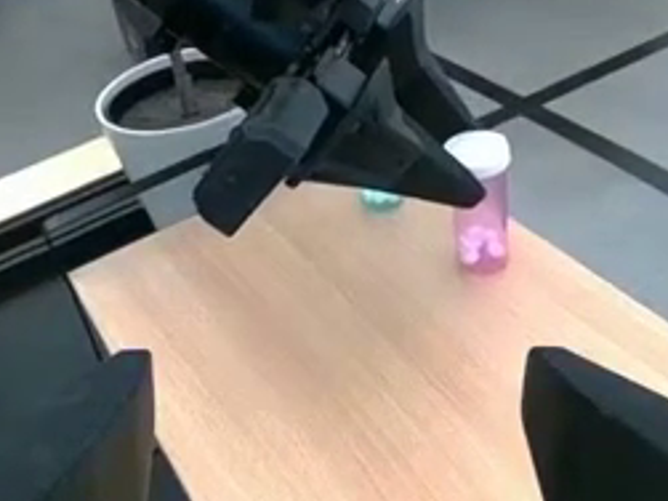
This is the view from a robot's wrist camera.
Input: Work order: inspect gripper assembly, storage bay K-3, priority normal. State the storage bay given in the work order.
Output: K-3
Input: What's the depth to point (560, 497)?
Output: 3.8 inches
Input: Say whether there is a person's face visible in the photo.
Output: No
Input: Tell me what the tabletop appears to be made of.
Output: Light-coloured wood
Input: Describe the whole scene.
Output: A black robotic gripper reaches over a light table toward a translucent pink container with a white cap, and a small teal item is partly hidden behind it. A pale pot with dark soil and a stem stands near the table's edge, with a grey floor crossed by dark lines behind. Two dark gripper fingers show at the lower left and right.
